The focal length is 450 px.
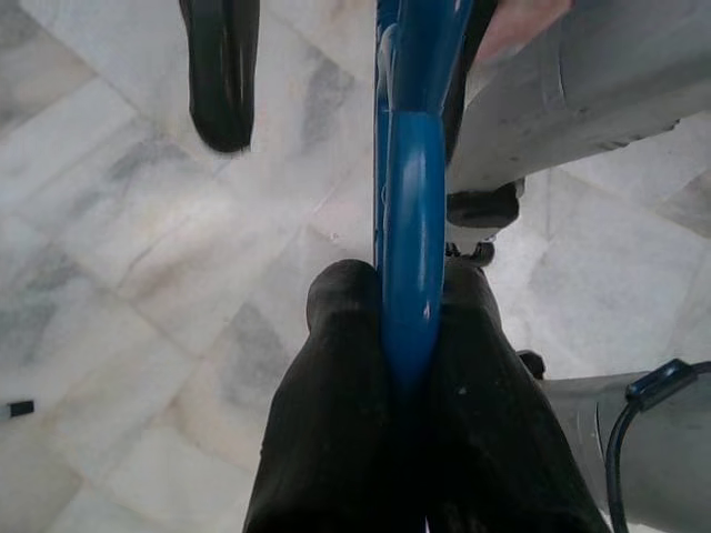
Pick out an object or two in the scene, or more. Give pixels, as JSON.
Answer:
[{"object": "hanger", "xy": [411, 222]}]

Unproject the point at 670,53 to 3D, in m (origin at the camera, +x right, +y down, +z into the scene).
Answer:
(0.160, -0.108, 0.224)

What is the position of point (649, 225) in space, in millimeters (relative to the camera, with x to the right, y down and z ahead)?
(557, -78, 838)

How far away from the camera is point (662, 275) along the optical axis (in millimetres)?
827

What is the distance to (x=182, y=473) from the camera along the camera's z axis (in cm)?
77.6

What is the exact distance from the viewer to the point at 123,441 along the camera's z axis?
784mm

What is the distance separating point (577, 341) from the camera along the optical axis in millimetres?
815

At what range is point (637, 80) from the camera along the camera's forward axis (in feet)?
0.802

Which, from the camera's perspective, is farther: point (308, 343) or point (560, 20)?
point (560, 20)

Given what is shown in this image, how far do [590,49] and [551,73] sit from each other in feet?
0.090

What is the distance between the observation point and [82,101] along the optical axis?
856mm

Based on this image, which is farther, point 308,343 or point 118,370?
point 118,370

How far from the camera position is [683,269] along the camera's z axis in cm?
82.9

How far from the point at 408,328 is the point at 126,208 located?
0.882 metres

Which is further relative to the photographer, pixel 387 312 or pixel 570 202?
pixel 570 202

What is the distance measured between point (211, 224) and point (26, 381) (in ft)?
1.435

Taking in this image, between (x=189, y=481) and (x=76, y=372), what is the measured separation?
28.2 cm

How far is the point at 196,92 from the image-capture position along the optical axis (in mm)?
119
